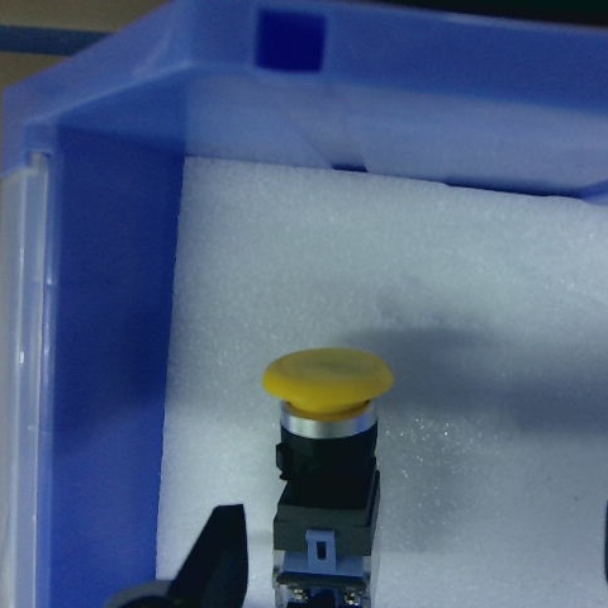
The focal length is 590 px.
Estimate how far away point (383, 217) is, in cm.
19.8
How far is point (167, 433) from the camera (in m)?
0.211
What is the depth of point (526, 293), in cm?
20.0
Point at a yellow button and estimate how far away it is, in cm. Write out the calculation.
Pixel: (326, 383)
Opposite edges: (262, 383), (393, 383)
Apparent size = 393 - 262 = 131 px
Real size ~ 3.8 cm
Depth = focal length * real size / apparent size = 590 * 3.8 / 131 = 17.1 cm
